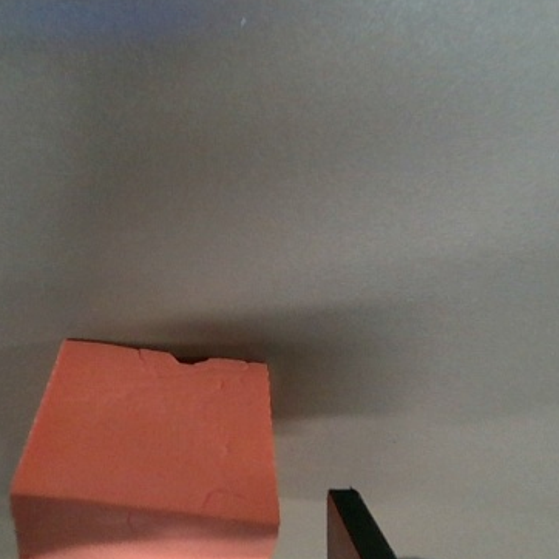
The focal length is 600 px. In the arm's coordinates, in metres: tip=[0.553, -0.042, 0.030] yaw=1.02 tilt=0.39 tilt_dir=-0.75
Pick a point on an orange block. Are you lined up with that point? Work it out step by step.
Orange block: pixel (145, 514)
Where the gripper would land: (152, 502)
Error right in the image ≈ 0.002 m
Error up in the image ≈ 0.018 m (measured parallel to the ground, though from here the point appears below the landing spot)
Image right, in the arm's axes = (cos(yaw), sin(yaw)) = (cos(1.02), sin(1.02)) = (0.523, 0.852)
Image up, in the arm's axes = (-sin(yaw), cos(yaw)) = (-0.852, 0.523)
Move = error right × image right + error up × image up = 0.002 × (0.523, 0.852) + 0.018 × (-0.852, 0.523) = (-0.014, 0.011) m
Goal = tip + move = (0.553, -0.042) + (-0.014, 0.011) = (0.539, -0.031) m
Distance to move = √((-0.014)² + 0.011²) = 0.018 m
Lined up (within 0.02 m)? 0.018 < 0.02, so yes
